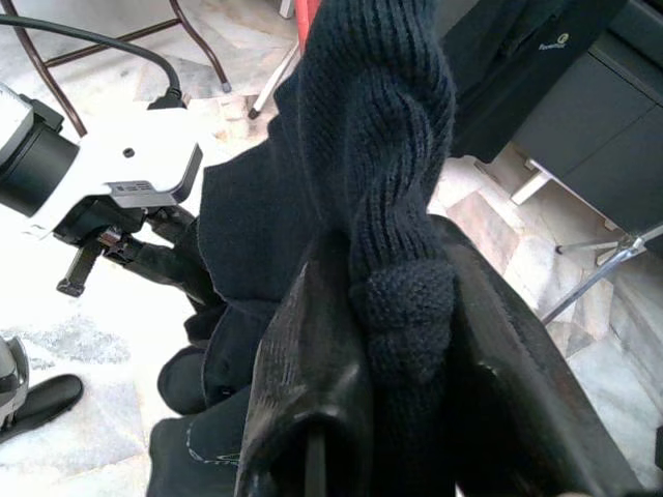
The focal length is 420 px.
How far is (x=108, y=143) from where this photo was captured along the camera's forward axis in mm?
217

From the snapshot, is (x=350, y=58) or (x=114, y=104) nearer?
(x=350, y=58)

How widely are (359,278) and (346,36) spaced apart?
0.119 feet

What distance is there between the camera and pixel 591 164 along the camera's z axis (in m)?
1.138

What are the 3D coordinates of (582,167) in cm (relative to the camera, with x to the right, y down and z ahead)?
(69.5, -21.7, 115.5)

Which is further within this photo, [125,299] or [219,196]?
[125,299]

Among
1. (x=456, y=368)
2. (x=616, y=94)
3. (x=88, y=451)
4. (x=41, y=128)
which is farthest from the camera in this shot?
(x=616, y=94)

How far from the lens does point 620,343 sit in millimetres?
1256

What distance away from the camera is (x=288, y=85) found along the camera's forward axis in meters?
0.094

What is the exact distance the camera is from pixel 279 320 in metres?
0.063

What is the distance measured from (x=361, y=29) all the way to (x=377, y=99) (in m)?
0.010

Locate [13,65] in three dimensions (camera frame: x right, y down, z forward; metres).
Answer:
(-0.793, -0.447, 1.036)

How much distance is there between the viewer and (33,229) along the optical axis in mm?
217

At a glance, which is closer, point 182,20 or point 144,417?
point 144,417

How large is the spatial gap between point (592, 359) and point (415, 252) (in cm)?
138.2

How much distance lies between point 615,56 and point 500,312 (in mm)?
1209

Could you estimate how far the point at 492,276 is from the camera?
0.068 metres

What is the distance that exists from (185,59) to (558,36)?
0.993m

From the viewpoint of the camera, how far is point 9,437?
710 millimetres

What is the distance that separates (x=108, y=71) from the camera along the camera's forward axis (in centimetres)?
113.5

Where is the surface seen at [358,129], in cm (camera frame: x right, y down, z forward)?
(0.4, -1.8, 6.5)

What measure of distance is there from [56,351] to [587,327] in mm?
1367

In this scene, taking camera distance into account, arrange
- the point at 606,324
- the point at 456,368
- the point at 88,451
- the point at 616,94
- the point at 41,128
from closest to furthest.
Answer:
1. the point at 456,368
2. the point at 41,128
3. the point at 88,451
4. the point at 616,94
5. the point at 606,324
